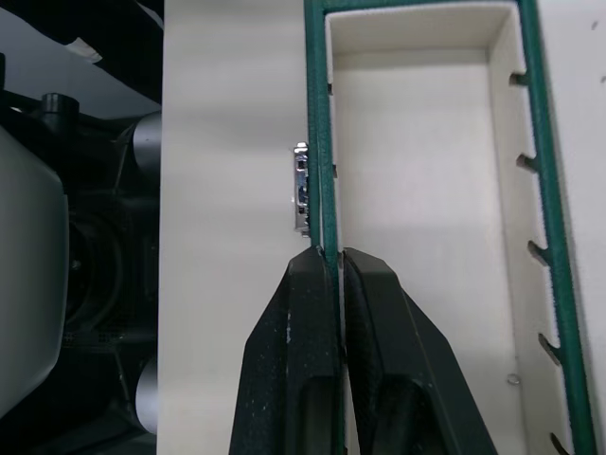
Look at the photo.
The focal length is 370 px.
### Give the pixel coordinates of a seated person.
Not in frame.

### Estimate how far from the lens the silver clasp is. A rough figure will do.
113 mm.

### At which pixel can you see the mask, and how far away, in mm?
Not in the image.

